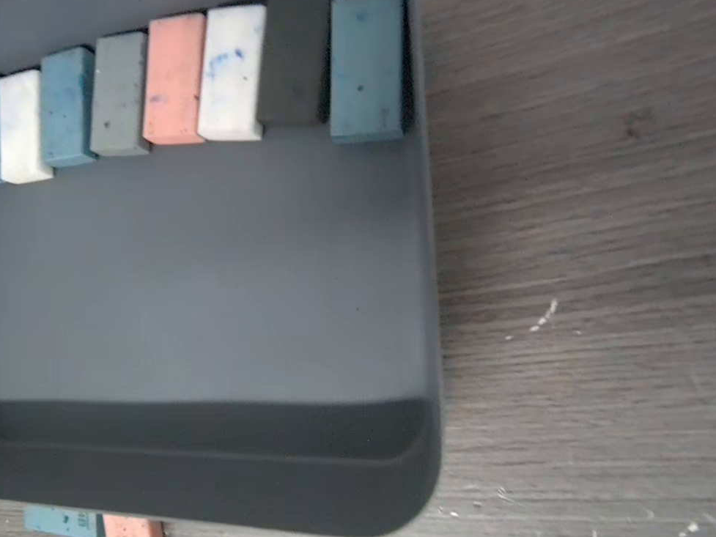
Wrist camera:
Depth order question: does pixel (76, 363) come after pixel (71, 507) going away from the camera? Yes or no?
Yes
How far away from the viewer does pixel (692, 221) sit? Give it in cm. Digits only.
16.0
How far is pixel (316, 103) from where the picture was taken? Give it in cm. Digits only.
18.0
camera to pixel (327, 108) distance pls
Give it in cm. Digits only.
18.5
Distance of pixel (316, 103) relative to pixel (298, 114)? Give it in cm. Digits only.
0.8
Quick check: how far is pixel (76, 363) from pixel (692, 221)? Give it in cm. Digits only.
25.2
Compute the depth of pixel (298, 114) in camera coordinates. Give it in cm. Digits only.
18.2
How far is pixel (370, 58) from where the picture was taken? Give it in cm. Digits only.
17.6
